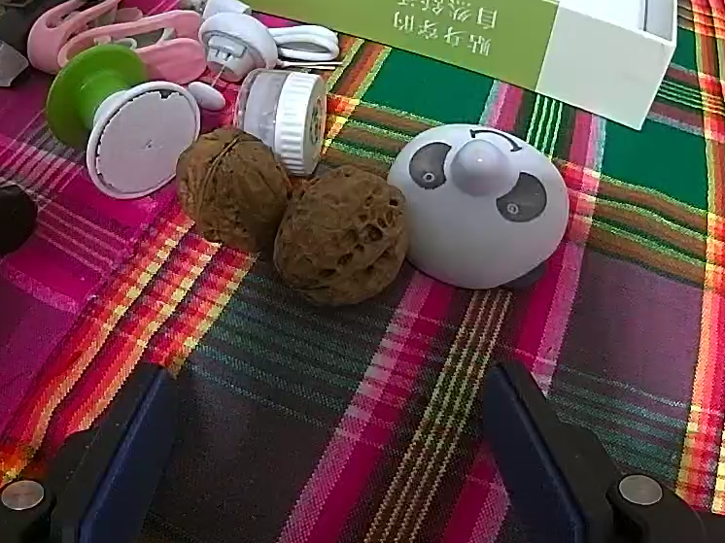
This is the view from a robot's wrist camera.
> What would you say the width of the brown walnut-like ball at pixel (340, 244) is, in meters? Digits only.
0.027
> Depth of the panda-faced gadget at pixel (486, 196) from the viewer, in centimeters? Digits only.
13.3
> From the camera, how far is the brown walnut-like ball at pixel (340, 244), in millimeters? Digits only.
120
